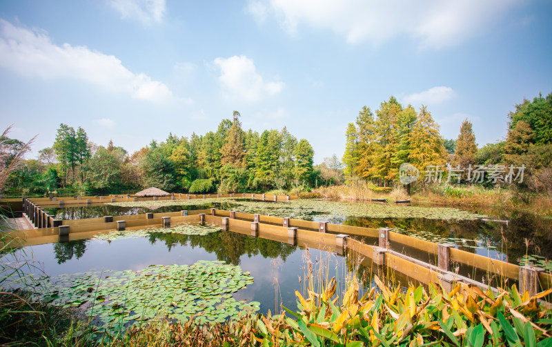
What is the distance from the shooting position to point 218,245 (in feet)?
22.9

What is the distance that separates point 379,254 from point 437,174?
55.9 feet

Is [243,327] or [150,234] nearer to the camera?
[243,327]

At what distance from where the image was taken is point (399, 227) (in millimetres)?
8430

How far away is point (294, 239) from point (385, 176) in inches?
634

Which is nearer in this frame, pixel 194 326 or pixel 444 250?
pixel 194 326

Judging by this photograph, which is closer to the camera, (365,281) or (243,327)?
(243,327)

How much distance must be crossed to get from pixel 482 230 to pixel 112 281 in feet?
34.8

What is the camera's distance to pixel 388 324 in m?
1.30

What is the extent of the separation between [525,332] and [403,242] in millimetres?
5972

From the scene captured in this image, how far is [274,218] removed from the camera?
31.7 feet

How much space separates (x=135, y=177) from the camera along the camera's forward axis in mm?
27219

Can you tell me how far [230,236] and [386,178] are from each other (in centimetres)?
1715

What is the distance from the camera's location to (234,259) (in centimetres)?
577

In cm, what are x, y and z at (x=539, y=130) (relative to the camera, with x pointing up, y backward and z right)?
(332, -1870, 2048)

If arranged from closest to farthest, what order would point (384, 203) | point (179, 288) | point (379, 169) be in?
point (179, 288) → point (384, 203) → point (379, 169)

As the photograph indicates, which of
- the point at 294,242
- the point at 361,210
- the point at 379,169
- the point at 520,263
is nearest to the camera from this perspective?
the point at 520,263

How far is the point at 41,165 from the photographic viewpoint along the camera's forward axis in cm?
2450

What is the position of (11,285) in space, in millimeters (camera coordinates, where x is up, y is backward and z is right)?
(-1987, -4258, -4674)

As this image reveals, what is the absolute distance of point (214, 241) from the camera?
7.36m

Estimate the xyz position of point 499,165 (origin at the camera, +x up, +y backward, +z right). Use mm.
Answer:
(622, -18094, 16808)

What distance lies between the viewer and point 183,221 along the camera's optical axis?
10.0 metres

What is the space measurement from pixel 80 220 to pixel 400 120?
21.8 metres
